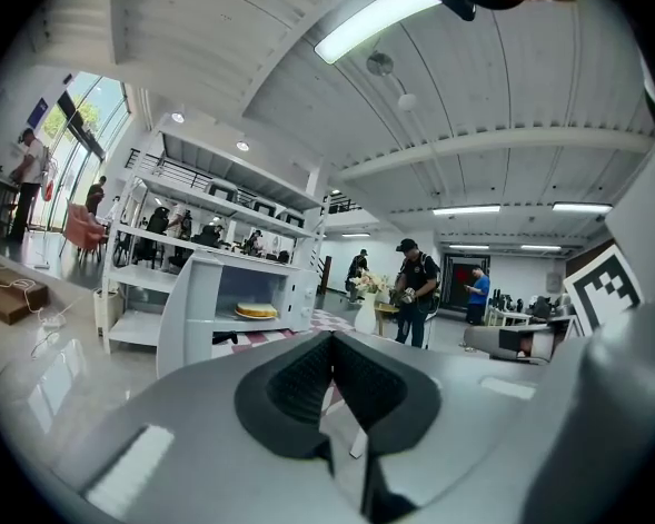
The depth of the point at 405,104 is 1.01 meters.
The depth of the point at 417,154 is 1.80 meters.
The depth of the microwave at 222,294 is 0.57 meters.
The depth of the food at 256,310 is 0.53 meters.
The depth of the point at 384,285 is 0.73 meters.
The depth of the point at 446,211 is 2.53 meters.
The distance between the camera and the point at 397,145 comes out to 1.92 meters.
